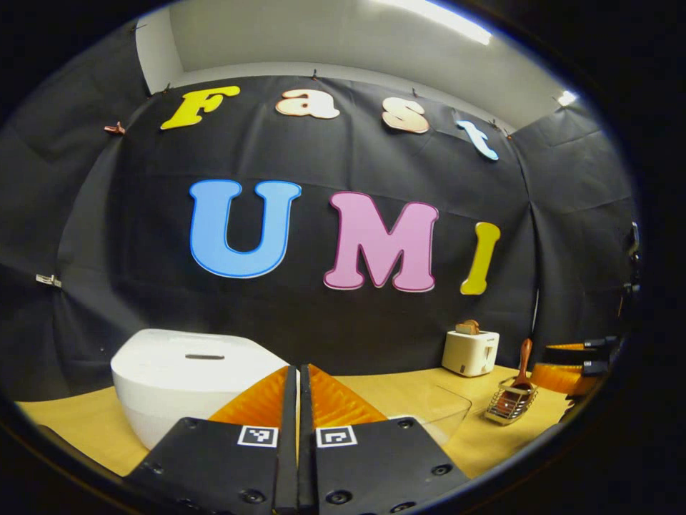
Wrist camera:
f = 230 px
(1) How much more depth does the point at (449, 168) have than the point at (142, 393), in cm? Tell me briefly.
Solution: Approximately 60.2 cm.
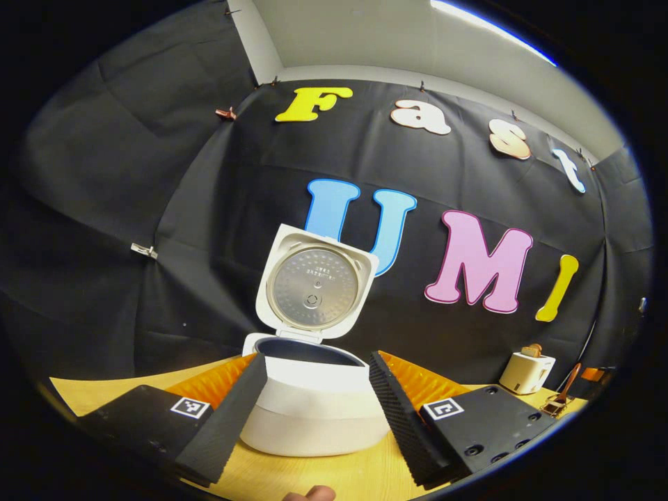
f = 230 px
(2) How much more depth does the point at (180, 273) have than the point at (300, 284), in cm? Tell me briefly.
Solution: Approximately 15.4 cm.
